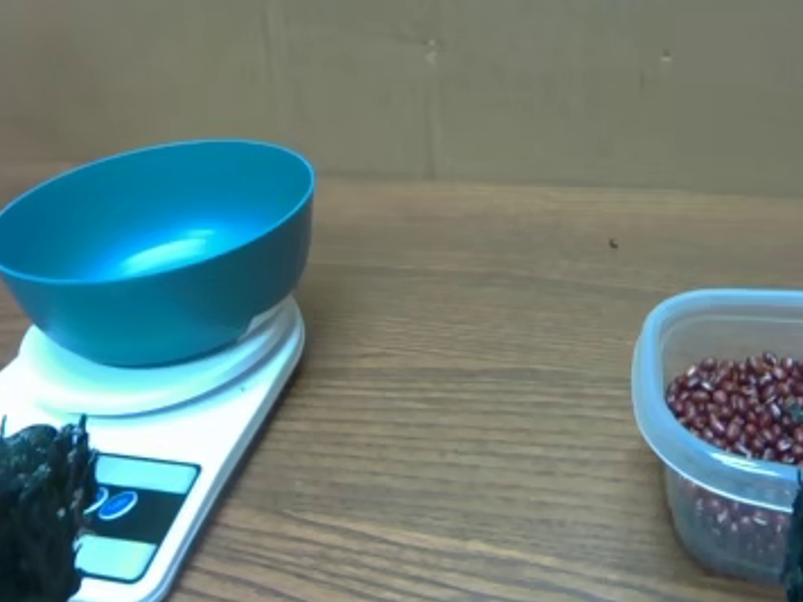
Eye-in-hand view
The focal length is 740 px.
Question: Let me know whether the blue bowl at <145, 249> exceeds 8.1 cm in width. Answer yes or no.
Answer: Yes.

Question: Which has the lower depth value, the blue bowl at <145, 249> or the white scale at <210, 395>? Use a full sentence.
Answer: The blue bowl at <145, 249> and the white scale at <210, 395> differ in depth, and the closer of them is the white scale.

